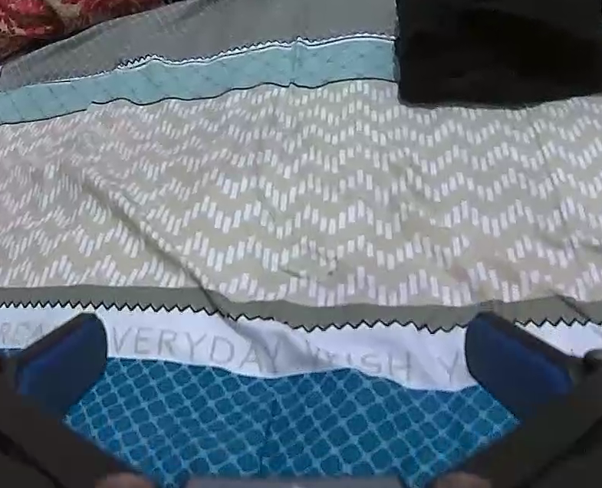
Prompt: how far away is the point at (524,382) from the camera in this shot
Measure in cm.
Response: about 11.3 centimetres

Prompt: Estimate how far from the lens the point at (563,370) is. Measure in cm.
Response: about 9.9 centimetres

Prompt: Is the point at (495,39) more in the foreground than the point at (387,52)?
Response: yep

Prompt: Estimate how far the point at (563,370) lies from the point at (317,427) in the physical scene. Measure in cm.
Response: about 21.7 centimetres

Prompt: Which is closest to the camera between the point at (14,127) and the point at (59,296)?
Response: the point at (59,296)

